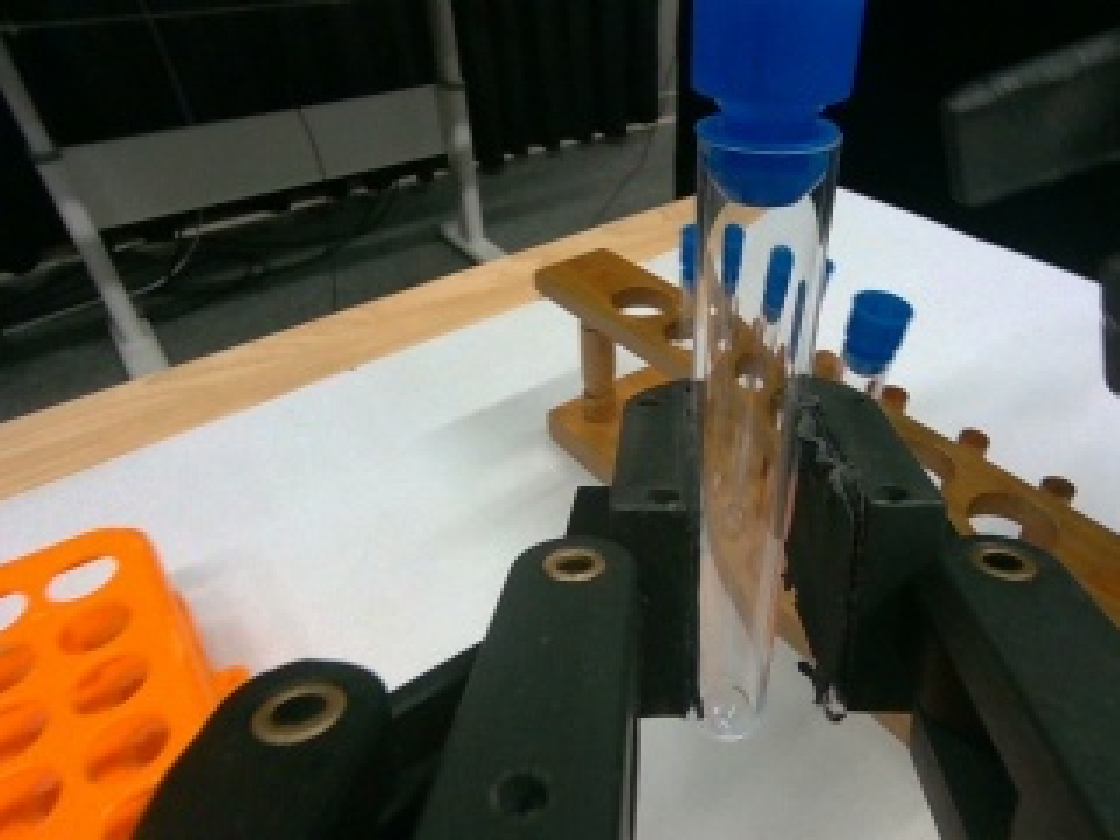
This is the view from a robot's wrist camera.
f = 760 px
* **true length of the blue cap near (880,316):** 0.8 inches
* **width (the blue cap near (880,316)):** 0.6 inches
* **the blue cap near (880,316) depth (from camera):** 7.9 inches
